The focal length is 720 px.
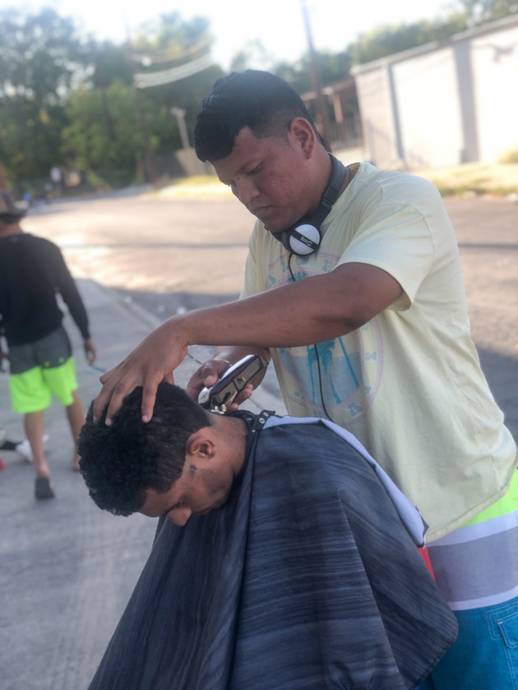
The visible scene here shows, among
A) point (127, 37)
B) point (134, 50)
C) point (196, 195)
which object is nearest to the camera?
point (196, 195)

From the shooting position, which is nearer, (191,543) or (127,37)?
(191,543)

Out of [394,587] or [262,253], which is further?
[262,253]

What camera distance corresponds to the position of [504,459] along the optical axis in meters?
1.71

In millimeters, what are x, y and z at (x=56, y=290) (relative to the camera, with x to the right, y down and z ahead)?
(-1470, -396, 5234)

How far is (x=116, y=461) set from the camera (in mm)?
1511

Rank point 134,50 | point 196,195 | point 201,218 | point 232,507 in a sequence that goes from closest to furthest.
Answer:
point 232,507 < point 201,218 < point 196,195 < point 134,50

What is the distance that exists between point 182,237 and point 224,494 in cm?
1645

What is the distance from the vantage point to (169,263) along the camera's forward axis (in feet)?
45.8

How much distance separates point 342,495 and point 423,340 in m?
0.39

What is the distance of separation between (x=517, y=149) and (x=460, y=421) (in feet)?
64.3

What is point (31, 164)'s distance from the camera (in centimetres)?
6656

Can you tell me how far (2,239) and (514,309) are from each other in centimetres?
458

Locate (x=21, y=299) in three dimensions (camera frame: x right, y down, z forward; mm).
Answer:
(-1549, -298, 4715)

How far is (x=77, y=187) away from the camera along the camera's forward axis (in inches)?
2640

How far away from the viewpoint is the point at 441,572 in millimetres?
1720

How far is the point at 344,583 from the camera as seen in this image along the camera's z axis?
1.46 m

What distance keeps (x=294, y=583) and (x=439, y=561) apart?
0.41 metres

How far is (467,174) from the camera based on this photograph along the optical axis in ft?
62.3

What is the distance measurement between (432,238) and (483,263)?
7.77 metres

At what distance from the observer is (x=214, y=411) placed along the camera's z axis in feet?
5.86

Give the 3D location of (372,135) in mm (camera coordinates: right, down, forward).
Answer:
(4176, -7703, 26469)

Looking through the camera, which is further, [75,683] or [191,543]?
[75,683]
